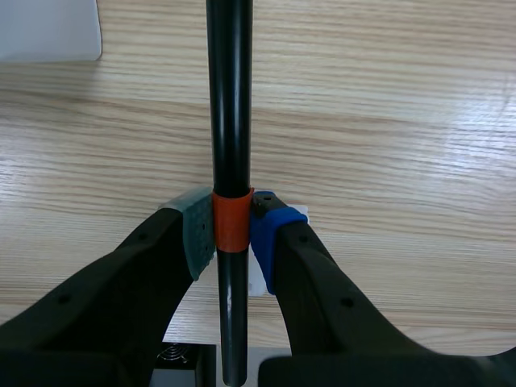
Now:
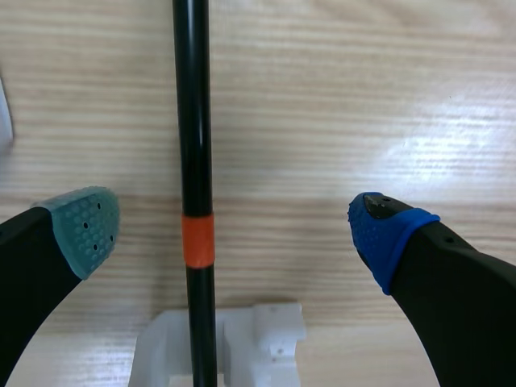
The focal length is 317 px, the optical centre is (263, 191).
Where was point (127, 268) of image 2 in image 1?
[174, 164]
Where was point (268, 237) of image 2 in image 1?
[282, 144]
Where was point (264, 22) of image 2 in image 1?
out of view
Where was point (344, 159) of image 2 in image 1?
[343, 79]
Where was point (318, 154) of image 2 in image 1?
[322, 74]
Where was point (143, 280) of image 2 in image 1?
[184, 175]
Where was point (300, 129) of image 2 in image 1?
[308, 52]
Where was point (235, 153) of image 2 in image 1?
[258, 71]
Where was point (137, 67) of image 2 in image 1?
[189, 0]
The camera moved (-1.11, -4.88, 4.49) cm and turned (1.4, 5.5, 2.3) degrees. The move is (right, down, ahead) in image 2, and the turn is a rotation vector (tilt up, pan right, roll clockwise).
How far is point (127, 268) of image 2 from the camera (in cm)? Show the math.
Match in image 1: (174, 164)
Lens distortion: small
Corrected for the turn = (174, 164) rotated by (-1.4, -5.5, -2.3) degrees = (139, 175)
Disparity in y = 175 − 268 = -93 px
Pixels from centre = 175 − 191 = -16 px
Depth = (focal length × move down − pixels from centre × move ahead) ÷ disparity = (317 × (-4.88) − (-16) × 4.49) ÷ (-93) = (-1546.96 − (-71.84)) ÷ (-93) = -1475.12 ÷ (-93) = 15.9 cm
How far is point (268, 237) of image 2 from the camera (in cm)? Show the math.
Match in image 1: (282, 144)
Lens distortion: small
Corrected for the turn = (282, 144) rotated by (-1.4, -5.5, -2.3) degrees = (250, 152)
Disparity in y = 152 − 237 = -85 px
Pixels from centre = 152 − 191 = -39 px
Depth = (focal length × move down − pixels from centre × move ahead) ÷ disparity = (317 × (-4.88) − (-39) × 4.49) ÷ (-85) = (-1546.96 − (-175.11)) ÷ (-85) = -1371.85 ÷ (-85) = 16.1 cm
